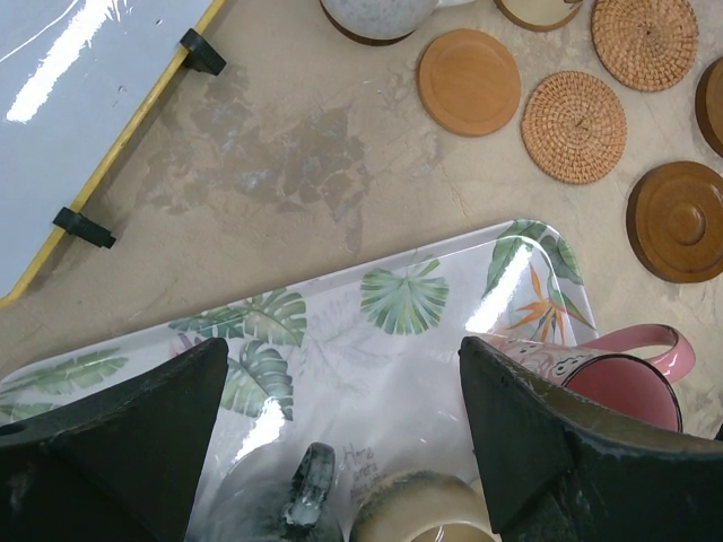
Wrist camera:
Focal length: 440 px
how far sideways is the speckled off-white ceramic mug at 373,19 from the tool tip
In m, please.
0.014 m right
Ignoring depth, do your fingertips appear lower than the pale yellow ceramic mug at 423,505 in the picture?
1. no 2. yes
1
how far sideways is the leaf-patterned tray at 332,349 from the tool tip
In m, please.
0.017 m left
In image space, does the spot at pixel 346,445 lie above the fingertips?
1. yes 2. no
2
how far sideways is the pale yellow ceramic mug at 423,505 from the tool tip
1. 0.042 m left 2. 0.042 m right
2
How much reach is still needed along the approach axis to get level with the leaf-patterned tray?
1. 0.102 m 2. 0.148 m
1
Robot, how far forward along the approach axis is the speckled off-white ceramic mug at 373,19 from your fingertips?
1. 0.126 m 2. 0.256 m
2
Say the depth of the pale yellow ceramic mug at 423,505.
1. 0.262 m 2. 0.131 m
1
